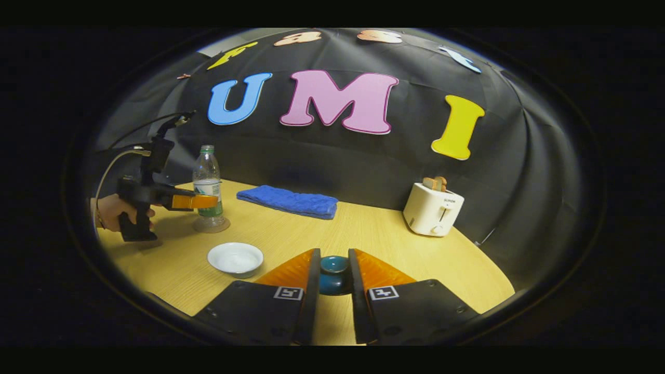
Distance from point (388,96) to point (367,214) in m? No need to be exact. 0.49 m
Judging by depth only, is point (209,183) nearer to the viewer than point (230,186)? Return a boolean. true
Of point (237,115) and point (388,96), which is a longer way from the camera? point (237,115)
Any idea how far point (343,234) is from point (230,186) in m? No need to be exact. 0.58 m
Which of point (343,234) or point (307,291) is the shorter distance from the camera? point (307,291)
Check whether the distance from the camera to point (367,214) is below 0.3 m. Return a boolean. false
